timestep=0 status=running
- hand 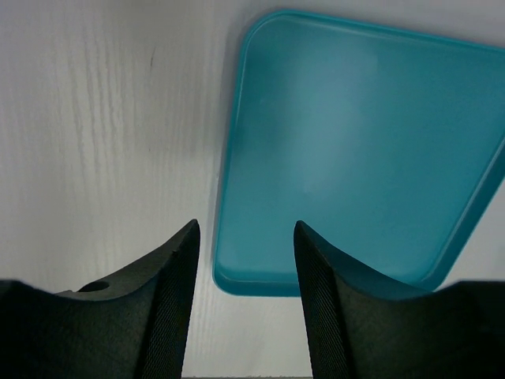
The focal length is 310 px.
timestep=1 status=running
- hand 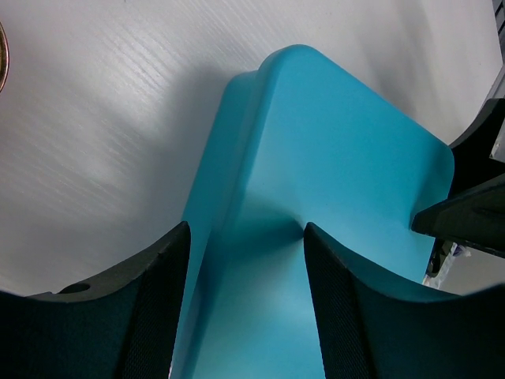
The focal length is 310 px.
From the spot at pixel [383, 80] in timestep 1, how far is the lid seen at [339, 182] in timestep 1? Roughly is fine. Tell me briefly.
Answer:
Around 16 cm, point to point.
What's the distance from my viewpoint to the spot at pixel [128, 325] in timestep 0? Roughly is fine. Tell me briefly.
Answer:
6 cm, roughly.
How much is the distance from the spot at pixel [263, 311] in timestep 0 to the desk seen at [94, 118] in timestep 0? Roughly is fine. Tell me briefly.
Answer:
Roughly 19 cm.
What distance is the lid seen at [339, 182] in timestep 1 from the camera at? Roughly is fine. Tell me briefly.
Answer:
It's about 16 cm away.
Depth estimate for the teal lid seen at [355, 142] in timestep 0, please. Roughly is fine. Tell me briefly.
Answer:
Approximately 19 cm.
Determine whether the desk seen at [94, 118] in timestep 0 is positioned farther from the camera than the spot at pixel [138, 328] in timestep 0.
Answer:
yep
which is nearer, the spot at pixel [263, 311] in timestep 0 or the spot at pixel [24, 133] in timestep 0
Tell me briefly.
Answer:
The spot at pixel [24, 133] in timestep 0, it seems.
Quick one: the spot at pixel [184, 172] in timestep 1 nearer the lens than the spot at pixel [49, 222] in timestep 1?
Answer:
nope
